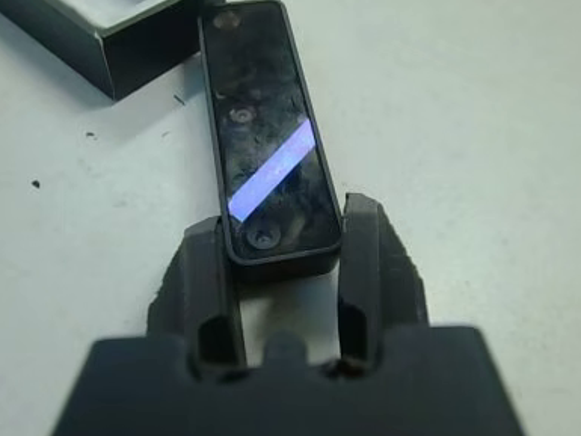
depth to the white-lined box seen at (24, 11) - 5.3 in
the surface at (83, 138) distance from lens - 4.9 in
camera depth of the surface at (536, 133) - 6.1 in
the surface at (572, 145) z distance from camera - 6.1 in
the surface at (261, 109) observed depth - 4.7 in
